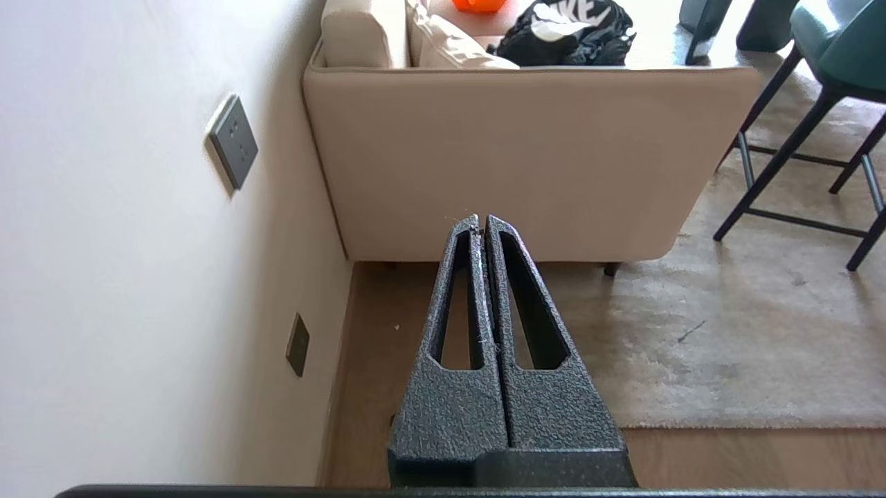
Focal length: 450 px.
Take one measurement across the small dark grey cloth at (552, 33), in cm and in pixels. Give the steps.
True size ≈ 37.2 cm
Edge pixels: (506, 33), (635, 33)
Size in the image = 635 − 506 = 129 px
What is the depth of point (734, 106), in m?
0.83
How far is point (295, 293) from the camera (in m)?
0.78
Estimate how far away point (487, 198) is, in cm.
100.3
